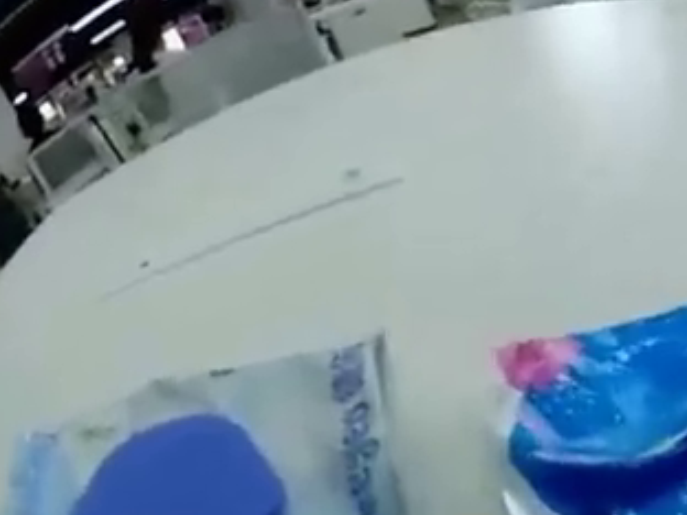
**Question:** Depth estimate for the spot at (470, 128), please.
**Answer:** about 37.5 centimeters

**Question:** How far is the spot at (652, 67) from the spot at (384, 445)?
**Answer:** about 49.3 centimeters

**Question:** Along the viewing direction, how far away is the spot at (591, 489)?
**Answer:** about 10.3 centimeters

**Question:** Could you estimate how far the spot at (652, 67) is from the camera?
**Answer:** about 38.7 centimeters

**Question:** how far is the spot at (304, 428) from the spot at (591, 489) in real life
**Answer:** about 11.1 centimeters

